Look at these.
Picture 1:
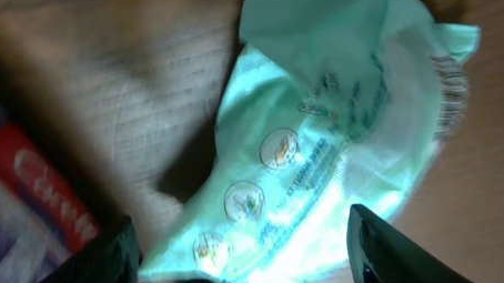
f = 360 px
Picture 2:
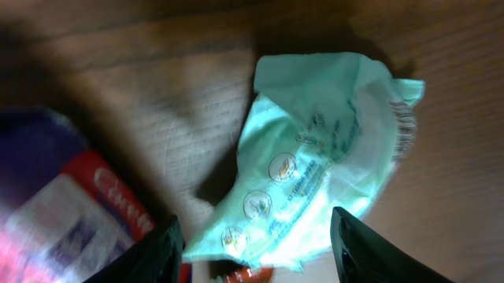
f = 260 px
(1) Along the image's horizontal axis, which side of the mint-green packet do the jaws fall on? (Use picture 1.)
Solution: left
